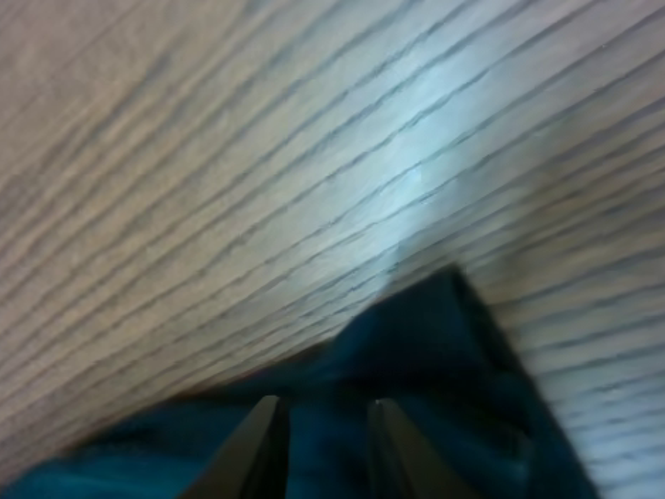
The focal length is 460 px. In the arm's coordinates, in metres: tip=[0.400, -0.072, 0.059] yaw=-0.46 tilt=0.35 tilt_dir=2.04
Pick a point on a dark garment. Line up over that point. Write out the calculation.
Dark garment: at (420, 353)
Going straight down, the gripper lands at: (380, 318)
Gap right in the picture ≈ 0.014 m
Gap up in the picture ≈ -0.010 m
Picture right, in the arm's axes = (cos(yaw), sin(yaw)) = (cos(-0.46), sin(-0.46)) = (0.896, -0.444)
Picture up, in the arm's axes = (-sin(yaw), cos(yaw)) = (0.444, 0.896)
Move = gap right · picture right + gap up · picture up = 0.014 · (0.896, -0.444) + (-0.010) · (0.444, 0.896) = (0.008, -0.015) m
New position = tip + move = (0.400, -0.072) + (0.008, -0.015) = (0.408, -0.087) m
Distance to move = √(0.008² + (-0.015)²) = 0.017 m
Lined up to begin with (within 0.02 m)? 0.017 < 0.02, so yes
